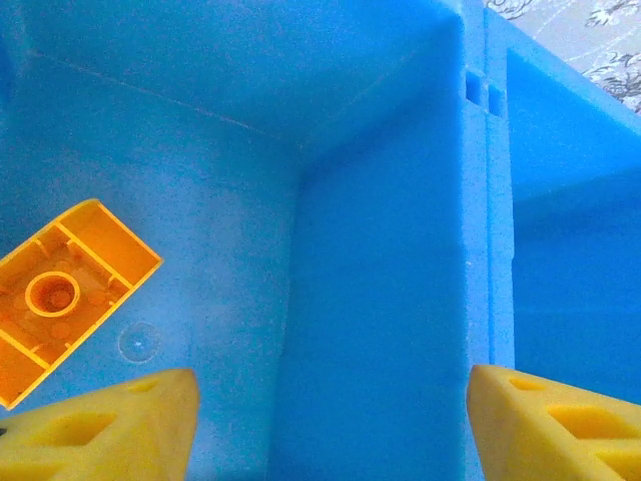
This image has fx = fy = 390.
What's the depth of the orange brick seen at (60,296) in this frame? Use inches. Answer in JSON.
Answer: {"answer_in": 5.1}
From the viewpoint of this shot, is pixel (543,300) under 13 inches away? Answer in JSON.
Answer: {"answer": true}
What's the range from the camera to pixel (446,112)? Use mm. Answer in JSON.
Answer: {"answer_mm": 124}
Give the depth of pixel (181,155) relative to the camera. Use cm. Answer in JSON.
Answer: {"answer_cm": 18.2}
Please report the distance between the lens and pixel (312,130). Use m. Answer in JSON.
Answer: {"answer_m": 0.195}
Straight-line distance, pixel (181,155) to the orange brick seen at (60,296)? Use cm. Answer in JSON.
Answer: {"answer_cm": 8.1}
